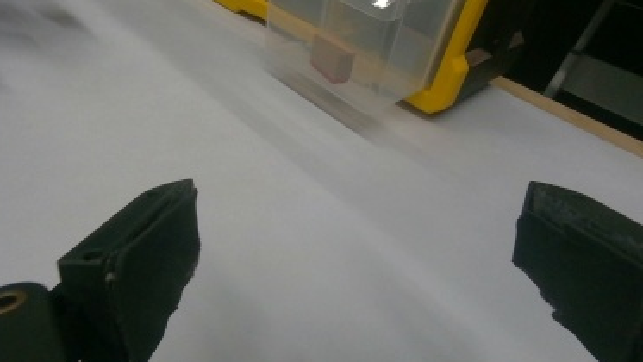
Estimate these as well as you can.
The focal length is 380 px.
[INFO] the small block grip opening: 0.023 meters
